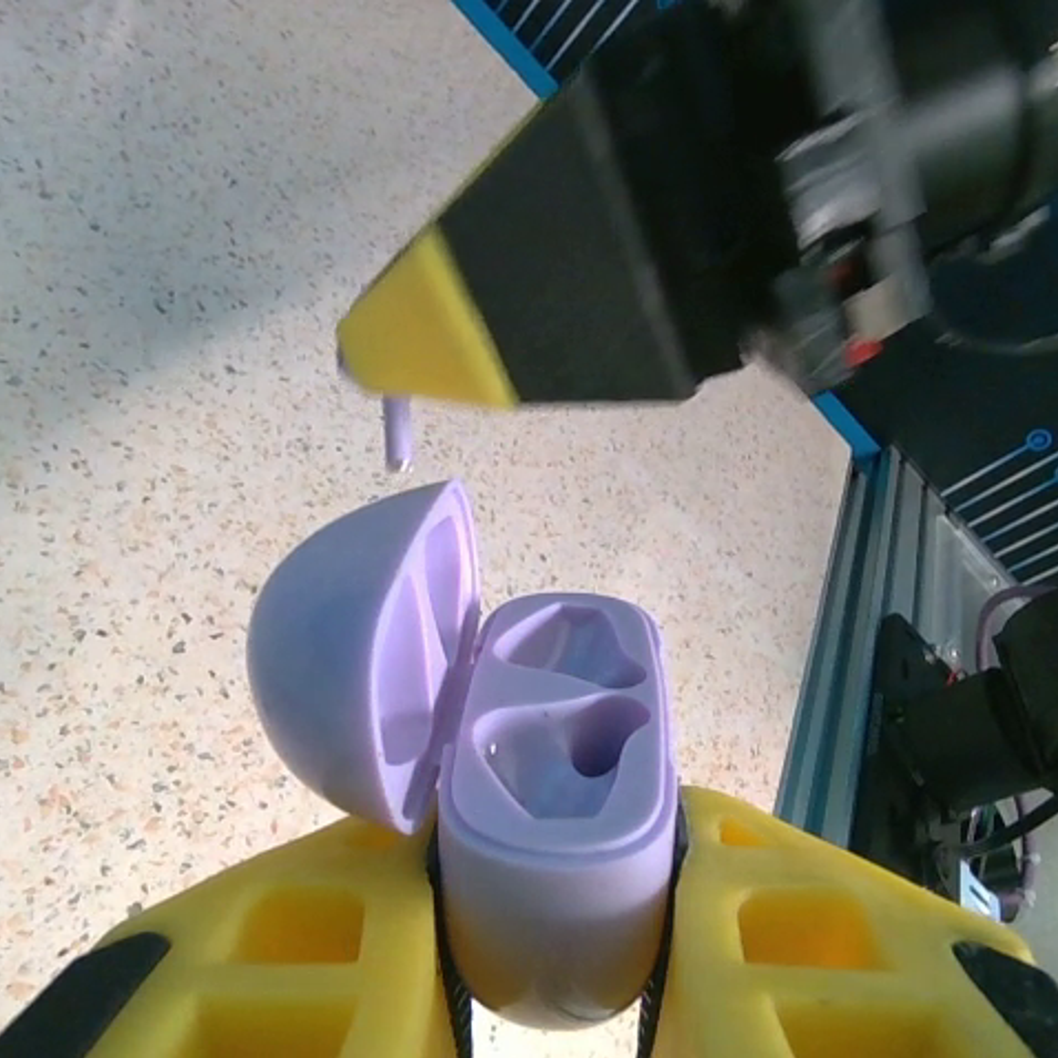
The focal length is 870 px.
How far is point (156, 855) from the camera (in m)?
0.218
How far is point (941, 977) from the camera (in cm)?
5.7
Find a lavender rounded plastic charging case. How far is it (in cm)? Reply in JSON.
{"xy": [523, 724], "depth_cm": 7.8}
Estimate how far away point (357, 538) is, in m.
0.081
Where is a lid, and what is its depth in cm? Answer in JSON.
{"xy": [364, 620], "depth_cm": 6.8}
